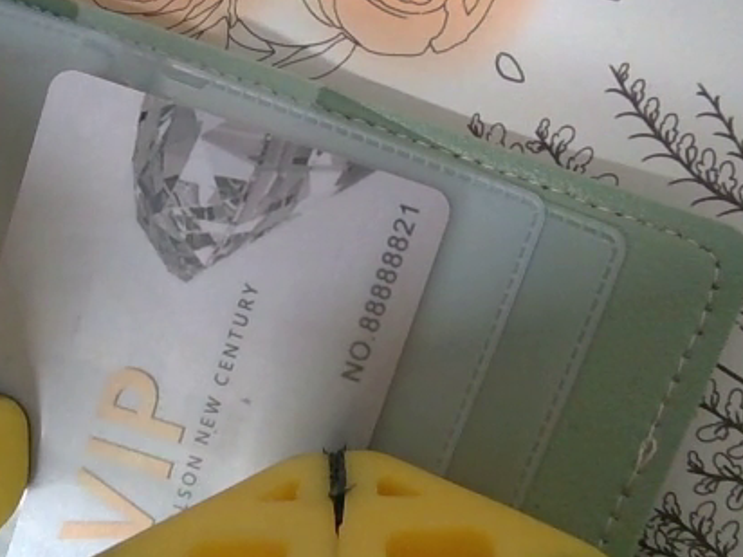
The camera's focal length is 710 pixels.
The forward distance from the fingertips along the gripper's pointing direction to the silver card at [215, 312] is 9 millimeters.
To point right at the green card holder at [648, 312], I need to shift 38 millimeters to the right and 25 millimeters up.
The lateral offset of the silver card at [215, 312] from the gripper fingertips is 16 millimeters to the left.
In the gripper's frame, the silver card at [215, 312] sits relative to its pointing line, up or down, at 22 millimeters up.
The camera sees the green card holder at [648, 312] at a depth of 86 millimeters.
